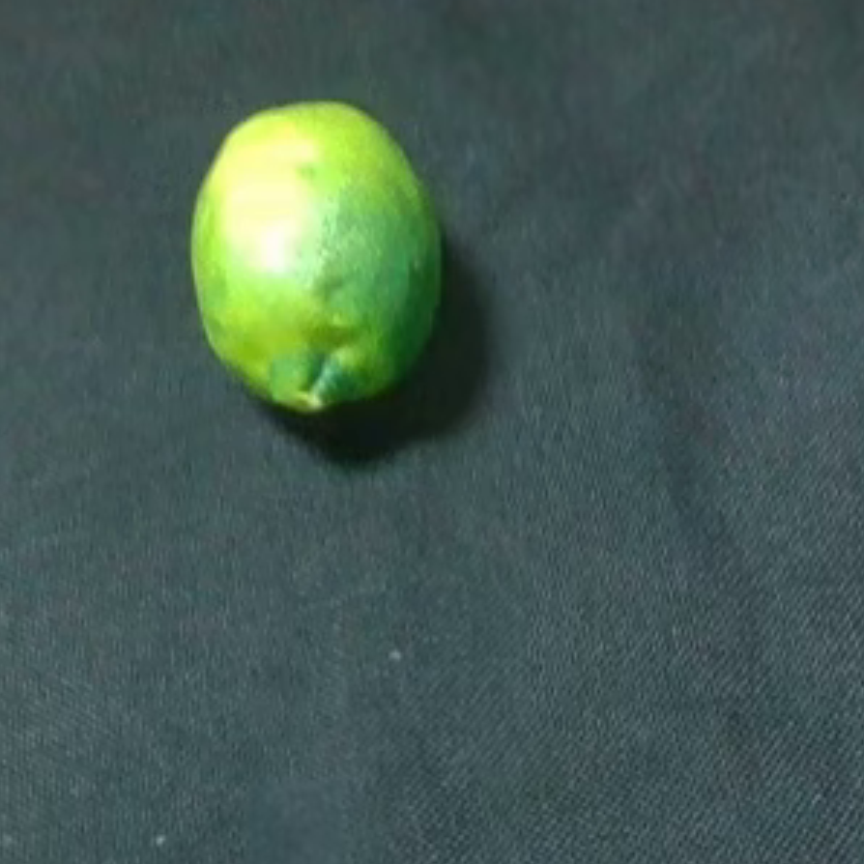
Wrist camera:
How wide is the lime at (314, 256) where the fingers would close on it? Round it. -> Approximately 6 centimetres.
